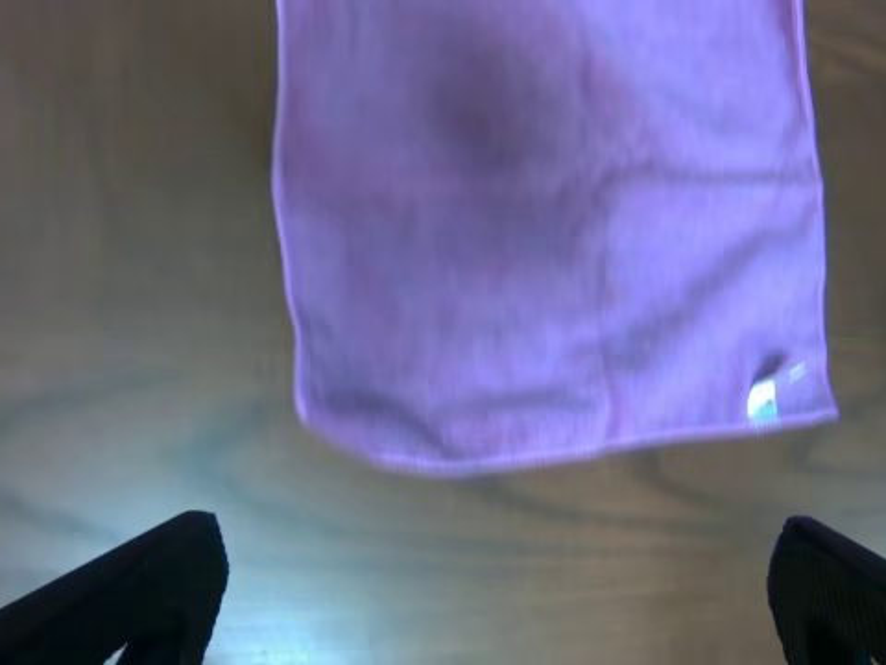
required lateral move for the purple cloth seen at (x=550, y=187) ... right
the purple cloth forward offset from the gripper tips along the gripper's axis (centimeters) ... 22
